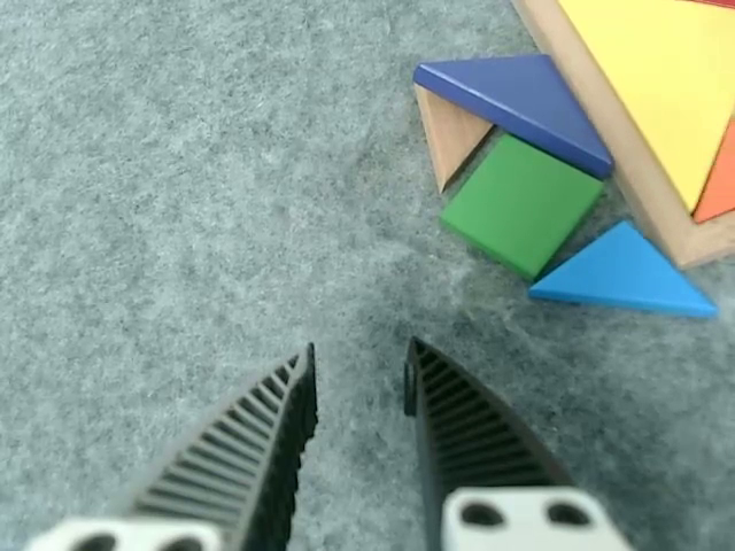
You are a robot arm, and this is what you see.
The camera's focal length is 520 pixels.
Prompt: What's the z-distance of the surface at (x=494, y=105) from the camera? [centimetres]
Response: The surface at (x=494, y=105) sits about 15.7 centimetres away.

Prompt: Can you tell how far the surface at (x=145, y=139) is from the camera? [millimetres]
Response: The camera is 192 millimetres from the surface at (x=145, y=139).

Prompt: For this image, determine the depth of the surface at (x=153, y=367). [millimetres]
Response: That's 169 millimetres.

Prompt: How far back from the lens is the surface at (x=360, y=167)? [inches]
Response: 6.8 inches.

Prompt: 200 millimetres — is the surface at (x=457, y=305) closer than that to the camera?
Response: Yes

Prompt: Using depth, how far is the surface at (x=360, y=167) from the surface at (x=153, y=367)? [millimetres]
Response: My estimate is 94 millimetres.

